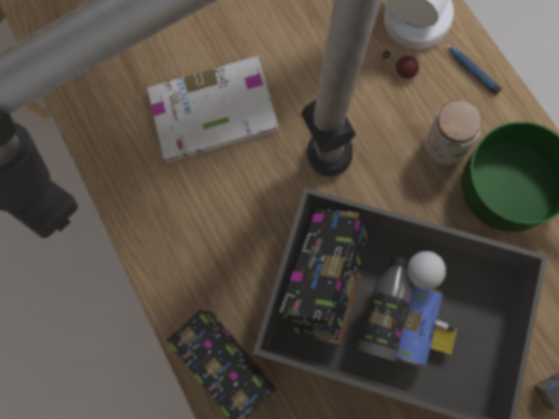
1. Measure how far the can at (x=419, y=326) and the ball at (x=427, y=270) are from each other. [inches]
About 4.0 inches
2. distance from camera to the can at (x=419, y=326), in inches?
About 35.5 inches
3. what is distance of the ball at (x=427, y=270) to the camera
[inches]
About 33.7 inches
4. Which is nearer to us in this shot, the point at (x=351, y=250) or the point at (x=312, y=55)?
The point at (x=351, y=250)
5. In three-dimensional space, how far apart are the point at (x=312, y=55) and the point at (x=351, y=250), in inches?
About 16.3 inches
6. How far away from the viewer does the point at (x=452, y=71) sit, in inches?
About 41.5 inches
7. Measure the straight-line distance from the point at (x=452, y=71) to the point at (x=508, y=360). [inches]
About 20.2 inches
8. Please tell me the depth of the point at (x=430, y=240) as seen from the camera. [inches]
About 38.4 inches
